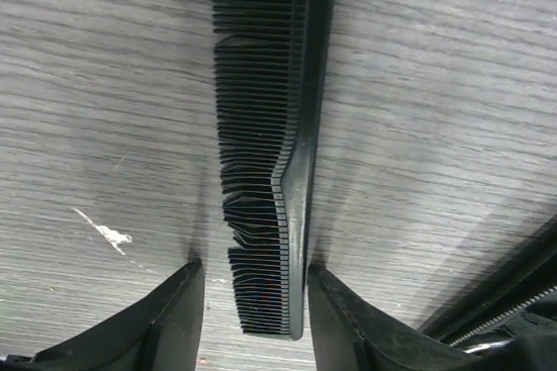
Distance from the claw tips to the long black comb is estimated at 9 cm.
